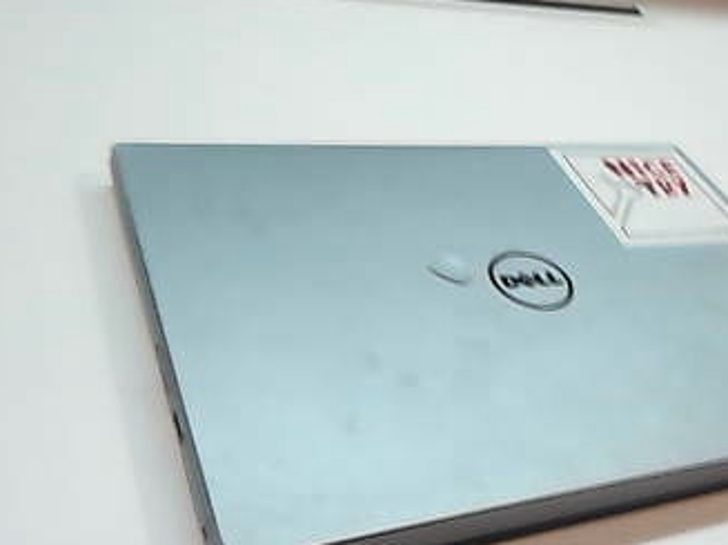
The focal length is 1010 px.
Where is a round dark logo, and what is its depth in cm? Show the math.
Pixel: (530, 279)
Edges: (491, 260), (570, 300)
Size in pixels = √((570 − 491)² + (300 − 260)²) = 89 px
Physical size ≈ 4.0 cm
Distance = focal length × physical size / size in pixels = 1010 × 4.0 / 89 = 45.4 cm
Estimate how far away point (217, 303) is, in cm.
38.6
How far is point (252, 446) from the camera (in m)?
0.335
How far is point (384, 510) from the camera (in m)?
0.330
